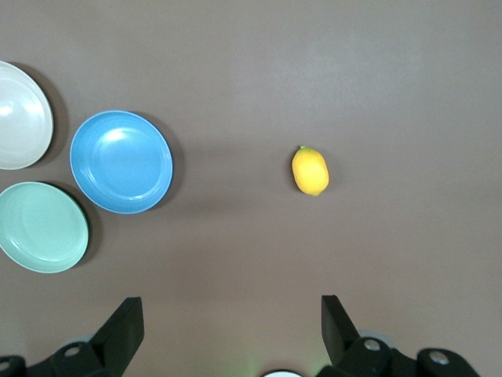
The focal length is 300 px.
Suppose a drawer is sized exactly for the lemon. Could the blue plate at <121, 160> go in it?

no

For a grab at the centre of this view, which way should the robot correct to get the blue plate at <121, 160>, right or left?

left

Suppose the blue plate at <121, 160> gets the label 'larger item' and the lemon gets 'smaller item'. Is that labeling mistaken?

no

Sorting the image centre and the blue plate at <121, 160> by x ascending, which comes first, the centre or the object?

the object

